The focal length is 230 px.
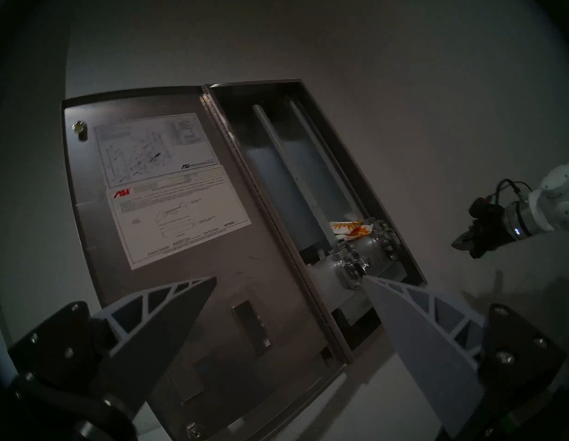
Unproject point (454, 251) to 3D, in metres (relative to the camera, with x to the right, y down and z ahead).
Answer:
(0.559, 0.104, 0.678)

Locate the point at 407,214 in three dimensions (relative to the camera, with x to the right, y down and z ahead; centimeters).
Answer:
(38.3, -1.8, 67.6)

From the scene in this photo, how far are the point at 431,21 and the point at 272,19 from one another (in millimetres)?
624

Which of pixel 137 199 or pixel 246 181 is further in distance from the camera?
pixel 246 181

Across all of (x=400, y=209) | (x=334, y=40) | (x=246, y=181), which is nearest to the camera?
(x=246, y=181)

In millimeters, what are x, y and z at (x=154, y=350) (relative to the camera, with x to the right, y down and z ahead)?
(-44, 44, 69)

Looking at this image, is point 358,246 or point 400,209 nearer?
point 358,246

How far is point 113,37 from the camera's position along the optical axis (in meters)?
0.482

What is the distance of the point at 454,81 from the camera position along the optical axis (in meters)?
0.689

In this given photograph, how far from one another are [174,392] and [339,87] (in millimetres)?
993

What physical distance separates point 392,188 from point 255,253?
0.528m

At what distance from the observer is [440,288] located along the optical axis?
603 millimetres

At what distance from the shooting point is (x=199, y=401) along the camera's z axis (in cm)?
27.1

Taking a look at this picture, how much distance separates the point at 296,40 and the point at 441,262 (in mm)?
969

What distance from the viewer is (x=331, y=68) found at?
32.67 inches

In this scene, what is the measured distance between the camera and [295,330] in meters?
0.377

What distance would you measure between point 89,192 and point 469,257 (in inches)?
40.45

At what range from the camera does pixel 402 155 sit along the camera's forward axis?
789 millimetres

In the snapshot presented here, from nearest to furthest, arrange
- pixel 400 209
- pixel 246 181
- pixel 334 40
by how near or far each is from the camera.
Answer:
1. pixel 246 181
2. pixel 400 209
3. pixel 334 40

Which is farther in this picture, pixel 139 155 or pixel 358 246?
pixel 358 246

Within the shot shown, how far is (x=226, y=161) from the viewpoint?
1.481 ft

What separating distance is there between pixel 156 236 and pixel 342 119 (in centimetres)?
69.2

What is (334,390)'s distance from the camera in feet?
1.316
